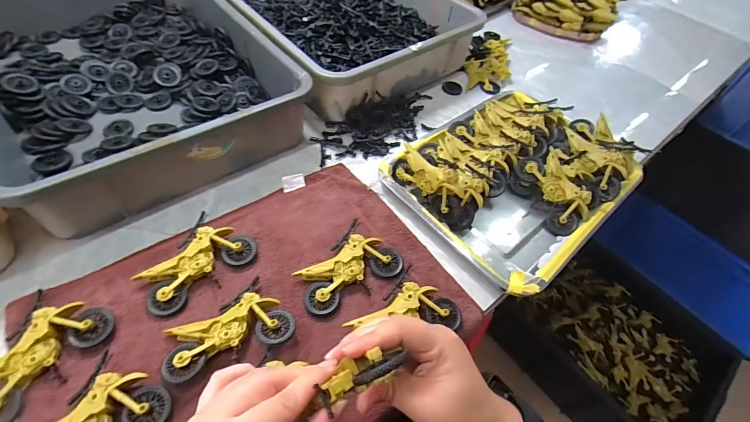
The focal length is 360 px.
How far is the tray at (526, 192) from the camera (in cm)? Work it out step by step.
Edge pixels: (407, 144), (554, 278)
Real size: about 28.6 cm
Size in pixels = sqrt((554 - 407)^2 + (278 - 144)^2) = 199 px
Distance from the camera = focal length * real size / size in pixels = 360 * 28.6 / 199 = 51.7 cm
